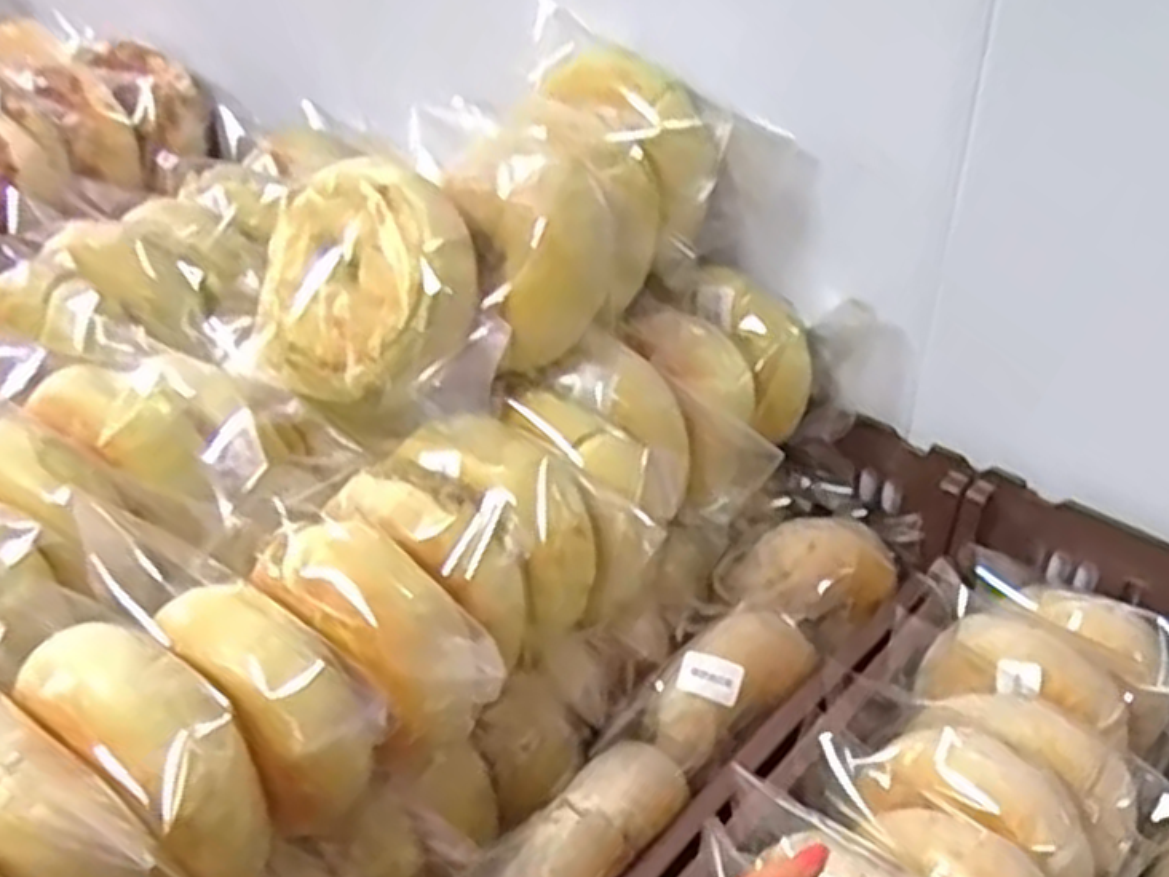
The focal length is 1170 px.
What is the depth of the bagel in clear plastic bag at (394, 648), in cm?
45.9
